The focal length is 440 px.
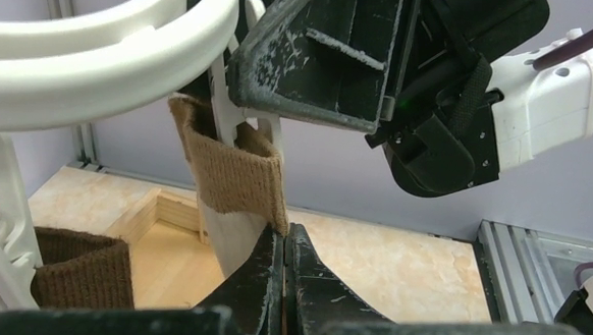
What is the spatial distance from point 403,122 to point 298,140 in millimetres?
493

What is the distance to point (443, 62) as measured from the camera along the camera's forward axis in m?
0.252

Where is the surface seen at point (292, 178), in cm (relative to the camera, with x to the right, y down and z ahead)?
(-0.7, 2.0, 78.8)

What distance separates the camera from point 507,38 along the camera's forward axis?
246 millimetres

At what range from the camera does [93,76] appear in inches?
2.96

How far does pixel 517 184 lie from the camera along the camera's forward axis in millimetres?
730

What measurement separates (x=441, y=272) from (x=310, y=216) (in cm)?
21.9

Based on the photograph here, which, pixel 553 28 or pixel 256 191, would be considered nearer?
pixel 256 191

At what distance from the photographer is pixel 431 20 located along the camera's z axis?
23.9cm

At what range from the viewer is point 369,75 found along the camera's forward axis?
15.8cm

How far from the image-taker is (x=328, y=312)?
0.077 metres

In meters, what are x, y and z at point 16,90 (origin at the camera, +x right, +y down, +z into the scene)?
(-0.046, -0.013, 0.071)

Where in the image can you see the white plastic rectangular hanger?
[49, 65]

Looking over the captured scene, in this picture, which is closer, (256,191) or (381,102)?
(256,191)

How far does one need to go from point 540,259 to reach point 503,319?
5.90 inches

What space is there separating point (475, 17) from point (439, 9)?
0.020 m

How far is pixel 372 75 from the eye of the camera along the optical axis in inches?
6.22

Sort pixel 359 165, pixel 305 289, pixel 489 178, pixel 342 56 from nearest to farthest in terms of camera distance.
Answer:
pixel 305 289, pixel 342 56, pixel 489 178, pixel 359 165
